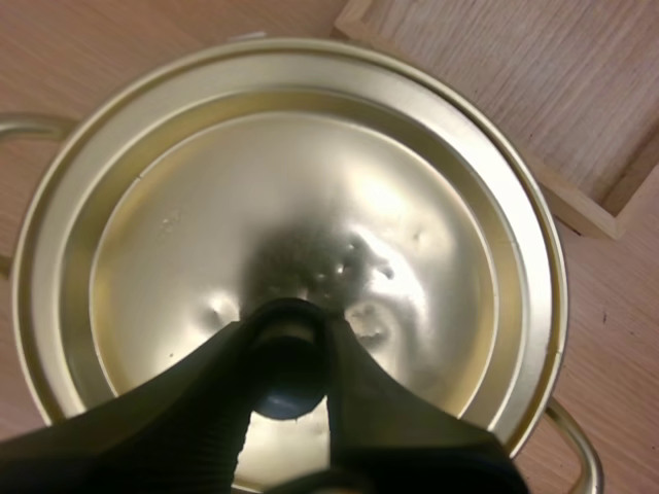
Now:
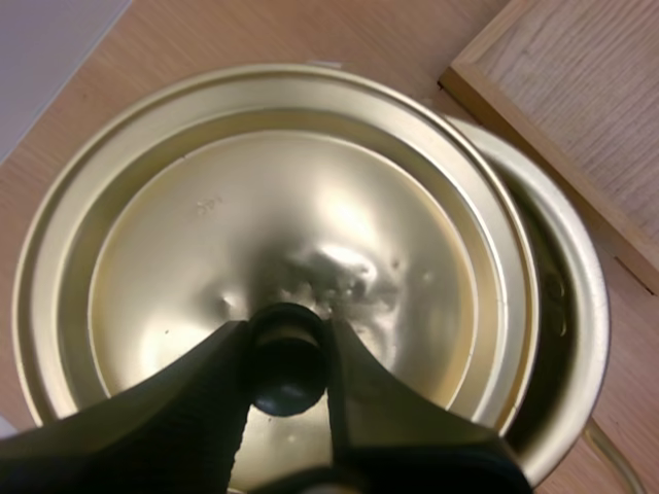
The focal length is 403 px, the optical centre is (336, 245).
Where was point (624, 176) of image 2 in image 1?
[535, 120]
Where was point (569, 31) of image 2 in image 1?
out of view
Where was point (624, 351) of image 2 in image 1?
hidden
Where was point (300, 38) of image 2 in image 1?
[164, 16]
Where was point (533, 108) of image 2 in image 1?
[434, 61]
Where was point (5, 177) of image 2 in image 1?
out of view
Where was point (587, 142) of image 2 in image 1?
[494, 89]
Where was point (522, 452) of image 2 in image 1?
hidden
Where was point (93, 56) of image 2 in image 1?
out of view
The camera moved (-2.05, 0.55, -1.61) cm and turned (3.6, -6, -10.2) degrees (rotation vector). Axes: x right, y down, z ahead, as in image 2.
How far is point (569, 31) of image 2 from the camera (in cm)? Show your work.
Same point in image 1: out of view, so can't triangulate
Depth by eye ≈ 19.2 cm
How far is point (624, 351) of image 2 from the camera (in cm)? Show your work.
Same point in image 1: hidden, so can't triangulate
Depth by eye ≈ 21.2 cm
